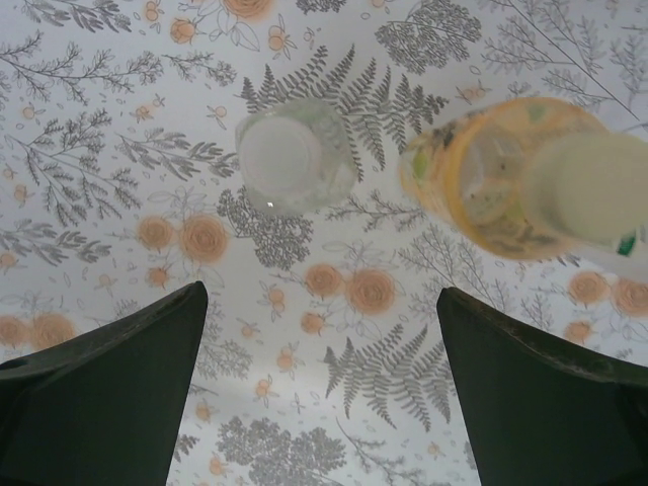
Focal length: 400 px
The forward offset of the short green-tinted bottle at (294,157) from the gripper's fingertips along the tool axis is 0.047 m.
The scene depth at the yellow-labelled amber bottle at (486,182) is 0.137 m.
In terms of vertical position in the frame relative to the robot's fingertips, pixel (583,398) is further down.
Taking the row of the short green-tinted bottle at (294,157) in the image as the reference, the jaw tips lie below it.
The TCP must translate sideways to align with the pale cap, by 0.072 m to the right.
